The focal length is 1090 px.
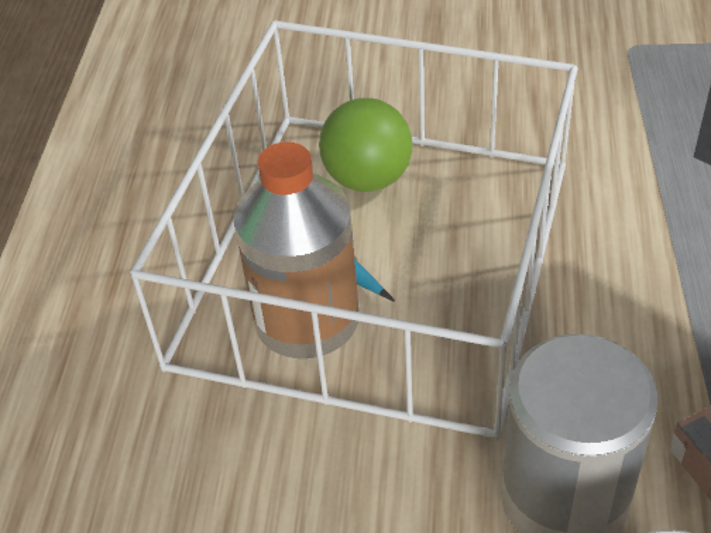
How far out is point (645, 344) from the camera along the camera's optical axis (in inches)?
27.16

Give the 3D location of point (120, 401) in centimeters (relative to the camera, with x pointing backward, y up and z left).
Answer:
(-68.5, -8.3, 14.5)

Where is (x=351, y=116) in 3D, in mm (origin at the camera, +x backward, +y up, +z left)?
(-754, 103, 2)

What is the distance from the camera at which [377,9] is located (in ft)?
3.106

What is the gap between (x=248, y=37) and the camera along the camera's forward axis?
3.045 ft

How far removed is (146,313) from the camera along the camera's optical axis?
655 mm

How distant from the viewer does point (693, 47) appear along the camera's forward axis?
89.0cm

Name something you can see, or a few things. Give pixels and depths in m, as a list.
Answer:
- bottle (296, 251): 0.626 m
- can (576, 440): 0.518 m
- ball (366, 144): 0.748 m

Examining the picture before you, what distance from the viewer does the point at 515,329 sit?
645 millimetres

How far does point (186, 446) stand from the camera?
660 millimetres

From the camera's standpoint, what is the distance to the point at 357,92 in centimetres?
87.3
